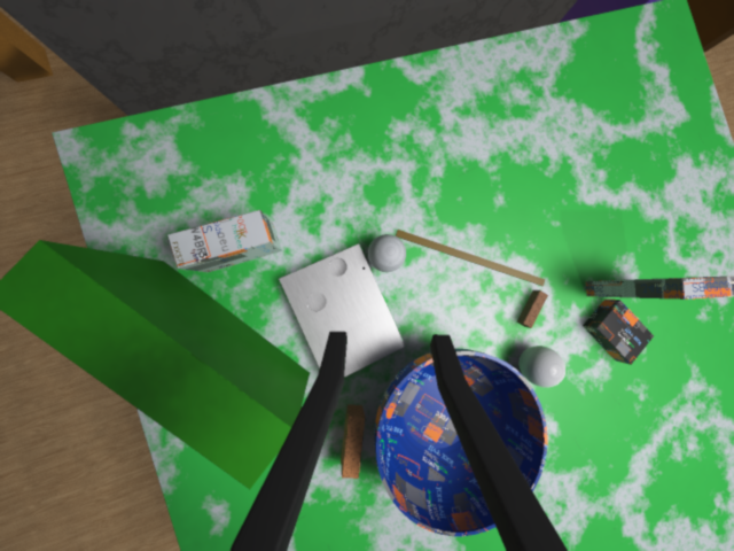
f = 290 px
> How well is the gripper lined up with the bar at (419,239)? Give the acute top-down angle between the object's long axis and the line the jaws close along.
Approx. 15°
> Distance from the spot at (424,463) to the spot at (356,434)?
Approx. 0.113 metres
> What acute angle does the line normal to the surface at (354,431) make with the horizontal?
Approx. 90°
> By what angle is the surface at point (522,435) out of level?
Approx. 73°
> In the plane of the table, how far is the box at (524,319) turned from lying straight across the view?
Approx. 59°
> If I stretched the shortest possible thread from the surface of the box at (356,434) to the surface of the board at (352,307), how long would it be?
Approx. 0.041 metres
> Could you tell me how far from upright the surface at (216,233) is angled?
Approx. 90°
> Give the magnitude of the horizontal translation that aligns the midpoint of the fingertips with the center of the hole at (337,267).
Approx. 0.058 metres
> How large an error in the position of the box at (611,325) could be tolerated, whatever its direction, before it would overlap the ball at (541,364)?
Approx. 0.077 metres
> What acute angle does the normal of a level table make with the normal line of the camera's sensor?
Approx. 7°
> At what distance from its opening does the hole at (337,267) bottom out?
Approx. 0.008 metres
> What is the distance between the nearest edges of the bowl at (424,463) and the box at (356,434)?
Approx. 0.016 metres
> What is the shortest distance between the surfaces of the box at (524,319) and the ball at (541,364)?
Approx. 0.025 metres
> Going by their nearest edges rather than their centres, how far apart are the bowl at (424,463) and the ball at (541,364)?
Approx. 0.036 metres
